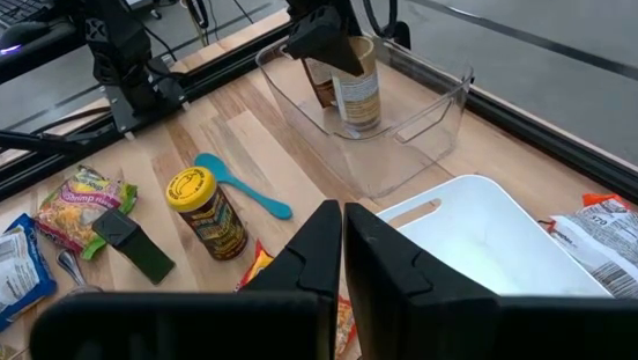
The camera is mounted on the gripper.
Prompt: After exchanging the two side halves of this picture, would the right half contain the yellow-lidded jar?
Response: Yes.

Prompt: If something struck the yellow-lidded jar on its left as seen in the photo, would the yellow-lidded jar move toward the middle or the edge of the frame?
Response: The middle.

